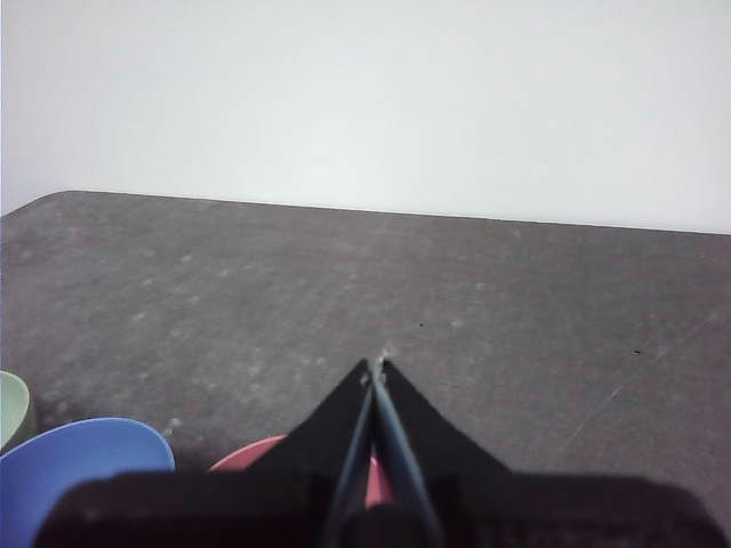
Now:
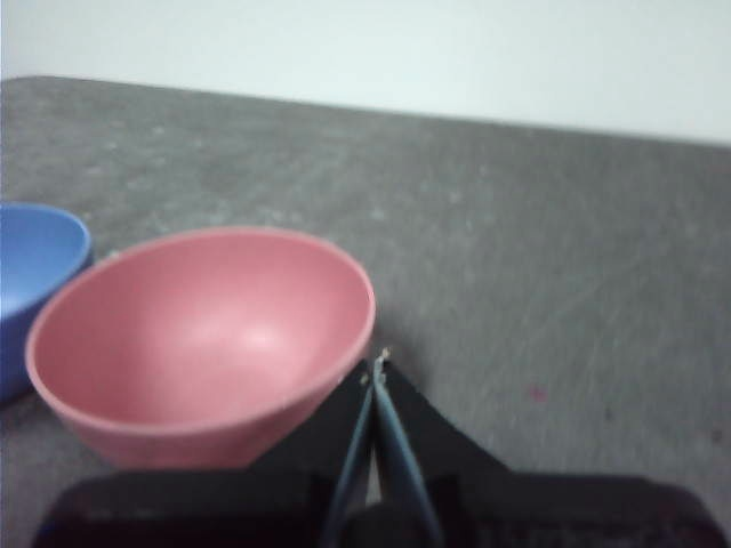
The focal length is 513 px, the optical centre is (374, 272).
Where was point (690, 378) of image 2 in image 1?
hidden
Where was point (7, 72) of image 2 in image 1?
[32, 187]
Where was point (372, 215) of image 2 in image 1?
[387, 351]
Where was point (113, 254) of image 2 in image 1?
[175, 423]
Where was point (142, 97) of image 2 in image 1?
[164, 214]
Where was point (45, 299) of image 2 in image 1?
hidden
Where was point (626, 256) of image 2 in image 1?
[608, 386]
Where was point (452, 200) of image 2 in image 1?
[455, 327]
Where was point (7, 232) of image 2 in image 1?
[97, 439]
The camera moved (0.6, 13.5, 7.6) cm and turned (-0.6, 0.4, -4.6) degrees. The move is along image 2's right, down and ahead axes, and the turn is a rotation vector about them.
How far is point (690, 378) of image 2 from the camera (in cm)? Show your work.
Same point in image 1: hidden, so can't triangulate
Depth by eye ≈ 30.6 cm
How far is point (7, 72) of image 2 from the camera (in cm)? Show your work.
Same point in image 1: (32, 187)
Lens distortion: small
Without the rotation = (32, 187) rotated by (0.6, -0.4, 4.6) degrees = (34, 154)
Shift in y = 154 - 72 = 82 px
Pixels from centre = 154 - 272 = -118 px
Depth = (focal length × move down - pixels from centre × move ahead) / shift = (513 × 13.5 - (-118) × 7.6) / 82 = (6925.5 - (-896.8)) / 82 = 7822.3 / 82 = 95.4 cm
